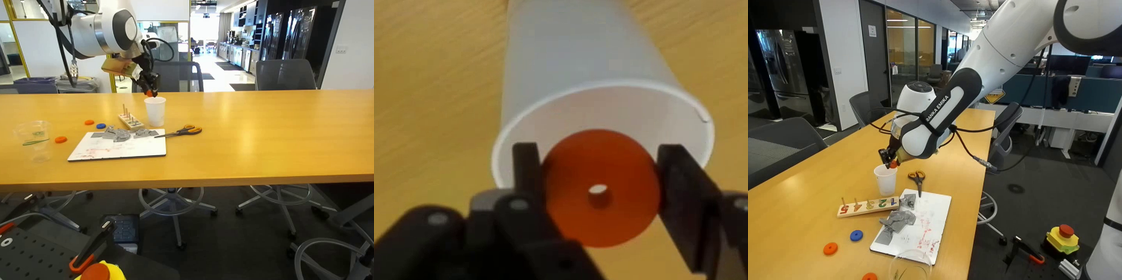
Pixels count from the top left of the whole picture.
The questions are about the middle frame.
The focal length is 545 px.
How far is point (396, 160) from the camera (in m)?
0.380
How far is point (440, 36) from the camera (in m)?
0.306
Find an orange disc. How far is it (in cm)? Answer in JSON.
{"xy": [602, 226], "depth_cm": 16.9}
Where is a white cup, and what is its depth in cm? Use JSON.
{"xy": [574, 33], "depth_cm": 21.1}
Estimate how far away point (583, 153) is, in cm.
16.5
